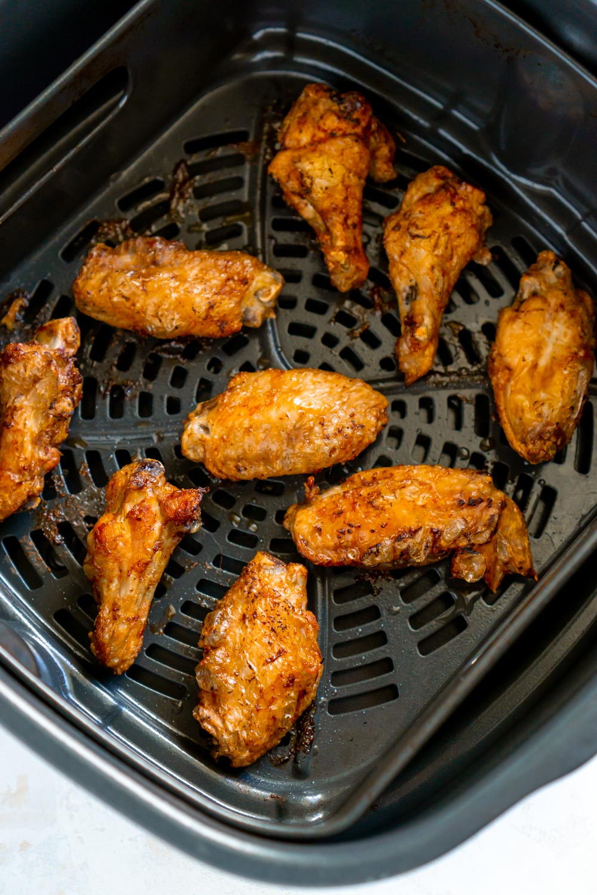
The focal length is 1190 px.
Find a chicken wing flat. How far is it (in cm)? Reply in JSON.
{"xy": [414, 522], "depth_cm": 45.4}
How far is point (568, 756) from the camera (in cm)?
37.9
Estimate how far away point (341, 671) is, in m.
0.465
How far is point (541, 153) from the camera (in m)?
0.470
